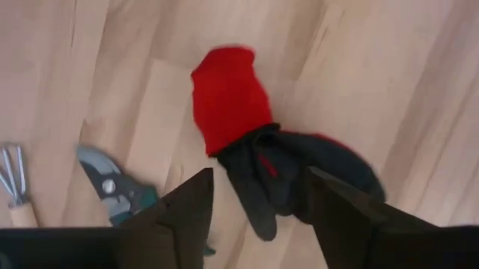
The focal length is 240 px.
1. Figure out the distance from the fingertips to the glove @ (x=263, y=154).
Close to 7.8 cm.
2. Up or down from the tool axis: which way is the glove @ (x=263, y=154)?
Move down.
